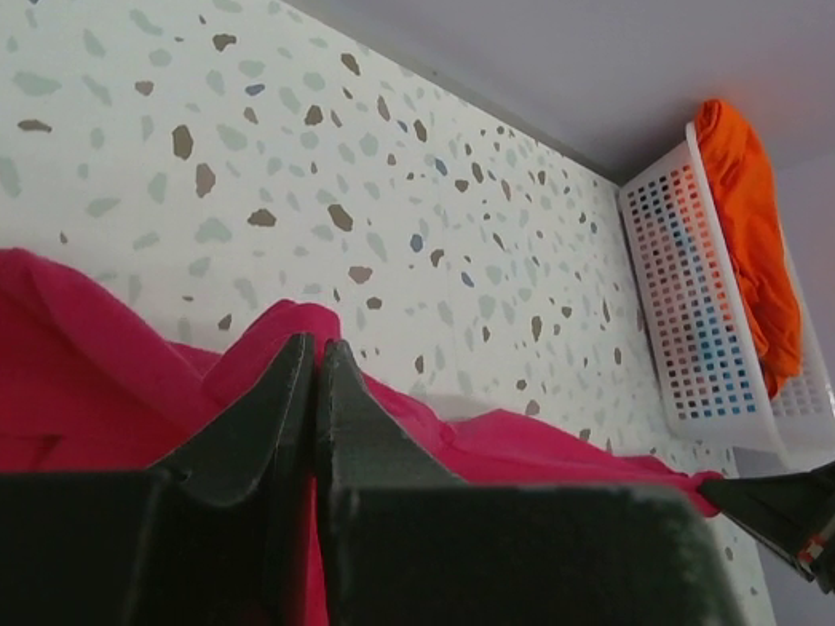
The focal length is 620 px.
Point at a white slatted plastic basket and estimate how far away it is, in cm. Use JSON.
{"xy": [717, 401], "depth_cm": 58.0}
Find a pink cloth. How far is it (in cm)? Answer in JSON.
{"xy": [3, 366], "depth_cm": 23.9}
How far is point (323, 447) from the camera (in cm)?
8.4
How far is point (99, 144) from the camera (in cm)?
30.1
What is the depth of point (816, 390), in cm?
70.7
